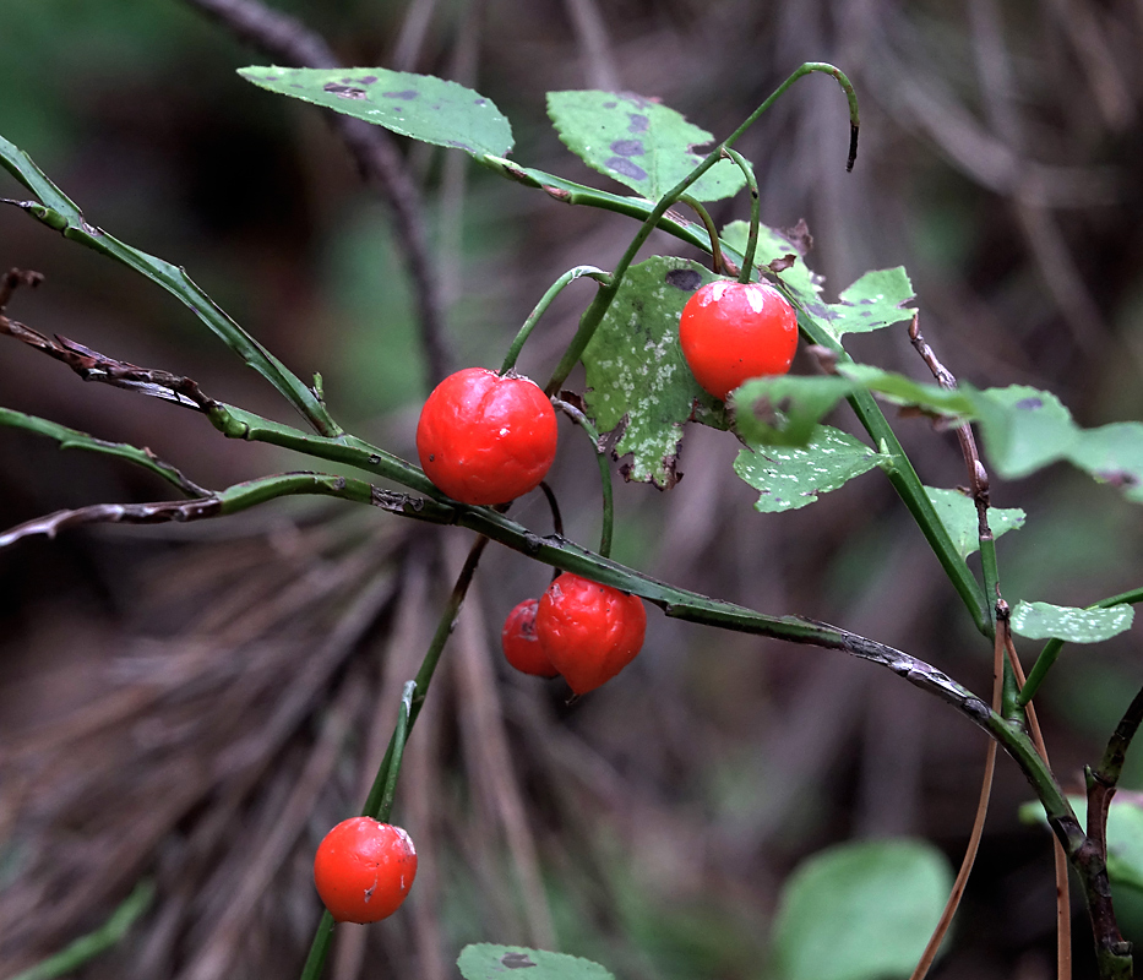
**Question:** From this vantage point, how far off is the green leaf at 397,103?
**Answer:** 96 millimeters.

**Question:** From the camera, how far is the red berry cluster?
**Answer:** 94 millimeters.

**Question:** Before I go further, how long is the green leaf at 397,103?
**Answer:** around 19 millimeters

